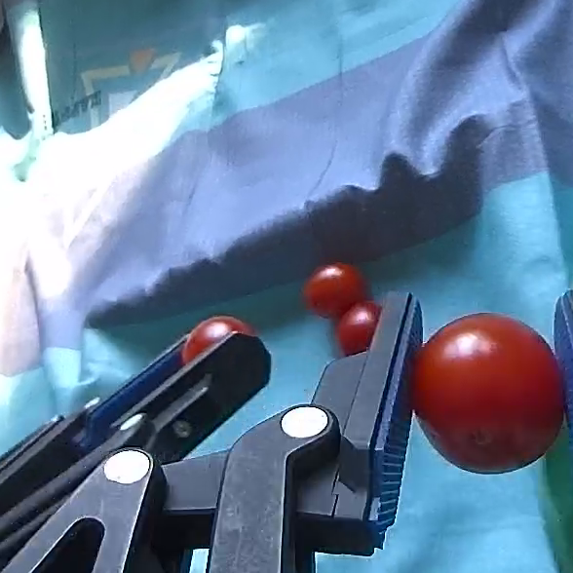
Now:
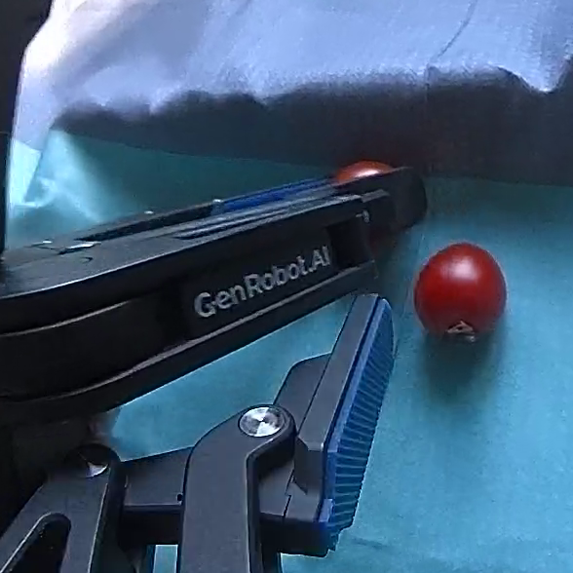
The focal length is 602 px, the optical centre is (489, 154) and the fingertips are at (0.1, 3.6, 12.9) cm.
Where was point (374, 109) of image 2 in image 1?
[283, 240]
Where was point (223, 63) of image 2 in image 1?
[183, 245]
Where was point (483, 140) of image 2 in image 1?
[355, 236]
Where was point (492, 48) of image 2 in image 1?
[345, 173]
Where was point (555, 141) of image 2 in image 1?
[395, 219]
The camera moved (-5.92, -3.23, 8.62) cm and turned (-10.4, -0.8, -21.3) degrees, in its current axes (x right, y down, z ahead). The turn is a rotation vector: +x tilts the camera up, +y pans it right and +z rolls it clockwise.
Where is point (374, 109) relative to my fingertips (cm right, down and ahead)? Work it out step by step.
Match in image 1: (283, 240)
Lens distortion: too large to triangulate
Estimated depth ≈ 19.9 cm
Right of the camera = (x - centre x) * depth / focal length = (374 - 489) * 19.9 / 602 = -3.8 cm
Down from the camera = (y - centre y) * depth / focal length = (109 - 154) * 19.9 / 602 = -1.5 cm
Offset = (right, down, depth) - fingertips = (-3.8, -1.5, 19.9) - (0.1, 3.6, 12.9) = (-3.9, -5.1, 7.0) cm
Is that point where the fingertips would close? no
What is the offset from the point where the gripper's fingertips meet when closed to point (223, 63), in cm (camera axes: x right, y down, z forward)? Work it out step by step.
Match in image 1: (183, 245)
Lens distortion: too large to triangulate
Estimated depth ≈ 22.1 cm
Right of the camera ≈ -10.6 cm
Down from the camera ≈ -3.6 cm
Offset = (right, down, depth) - fingertips = (-10.6, -3.6, 22.1) - (0.1, 3.6, 12.9) = (-10.7, -7.2, 9.2) cm
Is that point where the fingertips would close? no
